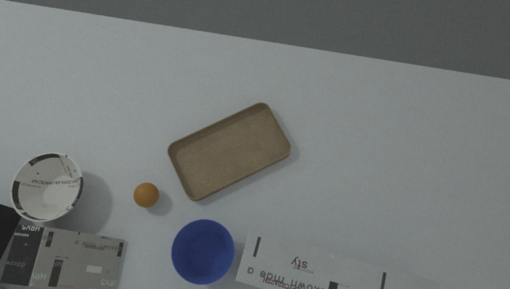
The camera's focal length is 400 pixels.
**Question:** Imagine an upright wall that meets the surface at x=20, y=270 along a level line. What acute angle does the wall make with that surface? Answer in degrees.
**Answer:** 90

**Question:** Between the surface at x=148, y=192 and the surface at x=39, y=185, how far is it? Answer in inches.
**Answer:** 7.4

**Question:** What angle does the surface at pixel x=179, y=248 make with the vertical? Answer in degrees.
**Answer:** 14

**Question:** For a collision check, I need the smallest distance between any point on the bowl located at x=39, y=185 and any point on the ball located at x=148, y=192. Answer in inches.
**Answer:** 3.0

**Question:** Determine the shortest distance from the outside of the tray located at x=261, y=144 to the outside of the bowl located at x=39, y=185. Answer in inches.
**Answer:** 5.3

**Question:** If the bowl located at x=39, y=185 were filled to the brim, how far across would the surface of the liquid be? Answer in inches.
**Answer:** 4.1

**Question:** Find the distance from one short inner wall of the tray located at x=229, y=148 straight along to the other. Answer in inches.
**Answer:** 7.4

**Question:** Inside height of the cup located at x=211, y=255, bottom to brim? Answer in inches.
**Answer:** 2.4

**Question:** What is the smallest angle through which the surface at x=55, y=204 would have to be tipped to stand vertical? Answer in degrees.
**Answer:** 90

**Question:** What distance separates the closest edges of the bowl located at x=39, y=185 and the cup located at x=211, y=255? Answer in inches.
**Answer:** 6.5

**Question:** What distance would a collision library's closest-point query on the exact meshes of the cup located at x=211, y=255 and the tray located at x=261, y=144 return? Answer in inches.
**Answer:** 2.0

